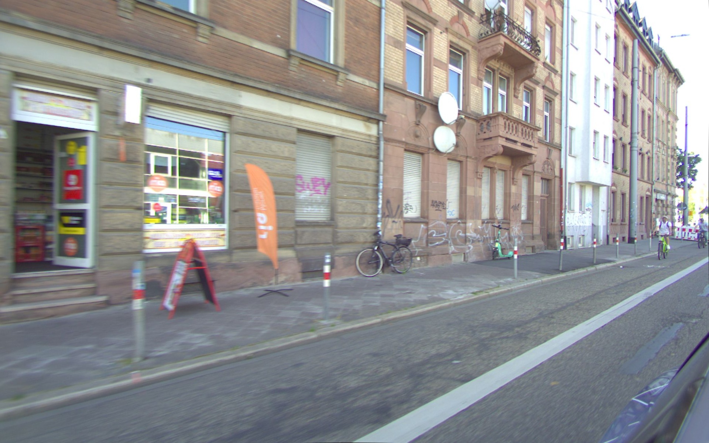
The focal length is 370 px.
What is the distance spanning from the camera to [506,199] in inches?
578

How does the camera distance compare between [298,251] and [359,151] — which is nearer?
[298,251]

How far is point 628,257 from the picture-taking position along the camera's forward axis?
14796mm

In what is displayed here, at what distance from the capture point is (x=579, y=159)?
1906cm

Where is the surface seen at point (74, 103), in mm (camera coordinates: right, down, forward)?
(-4341, -1732, 5782)

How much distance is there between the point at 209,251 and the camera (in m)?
6.92

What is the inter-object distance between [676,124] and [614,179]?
23.3 meters

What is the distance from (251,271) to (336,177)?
2.95 m

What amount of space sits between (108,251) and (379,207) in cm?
591

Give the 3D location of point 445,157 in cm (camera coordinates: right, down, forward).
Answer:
(307, -184, 1170)

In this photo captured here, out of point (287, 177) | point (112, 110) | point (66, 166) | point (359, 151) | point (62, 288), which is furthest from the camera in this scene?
point (359, 151)

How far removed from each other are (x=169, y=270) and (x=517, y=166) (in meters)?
13.1

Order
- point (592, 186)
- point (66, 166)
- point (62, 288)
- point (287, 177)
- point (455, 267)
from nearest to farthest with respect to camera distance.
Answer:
1. point (62, 288)
2. point (66, 166)
3. point (287, 177)
4. point (455, 267)
5. point (592, 186)

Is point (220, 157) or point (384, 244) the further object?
point (384, 244)

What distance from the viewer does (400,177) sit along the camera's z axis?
10264 mm

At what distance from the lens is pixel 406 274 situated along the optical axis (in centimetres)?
937

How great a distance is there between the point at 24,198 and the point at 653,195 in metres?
39.6

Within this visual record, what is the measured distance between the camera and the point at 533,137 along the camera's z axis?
13882 mm

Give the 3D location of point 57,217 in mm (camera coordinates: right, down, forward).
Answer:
(-6008, 15, 7526)

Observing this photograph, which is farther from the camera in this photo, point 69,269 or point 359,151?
point 359,151

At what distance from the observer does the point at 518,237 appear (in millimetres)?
14753

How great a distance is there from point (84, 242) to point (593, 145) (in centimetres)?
2157

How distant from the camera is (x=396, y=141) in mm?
10108
